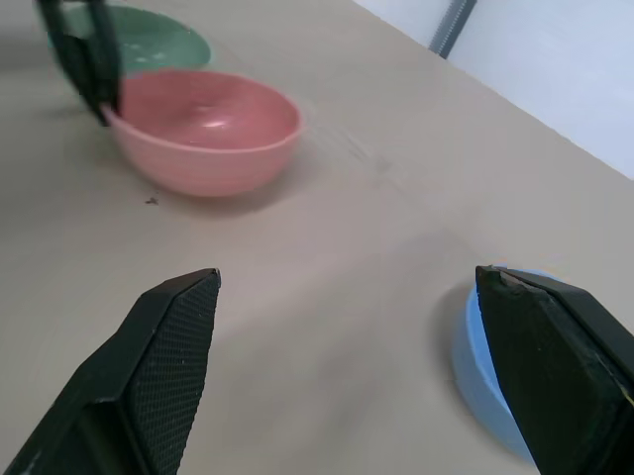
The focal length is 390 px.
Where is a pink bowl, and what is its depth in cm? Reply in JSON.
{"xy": [208, 134], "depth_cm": 34.2}
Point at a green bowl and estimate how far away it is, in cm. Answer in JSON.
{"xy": [153, 40], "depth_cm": 38.2}
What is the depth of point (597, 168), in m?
0.615
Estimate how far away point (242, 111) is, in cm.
35.1
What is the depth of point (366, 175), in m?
0.394
